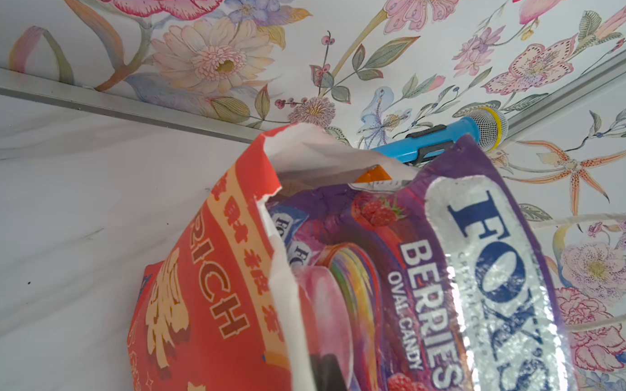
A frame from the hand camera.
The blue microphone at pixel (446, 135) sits 0.351 m from the camera.
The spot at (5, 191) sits 0.266 m from the camera.
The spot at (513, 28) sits 0.469 m from the camera.
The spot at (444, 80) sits 0.548 m from the camera.
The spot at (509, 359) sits 0.113 m from the camera.
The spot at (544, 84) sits 0.617 m from the camera.
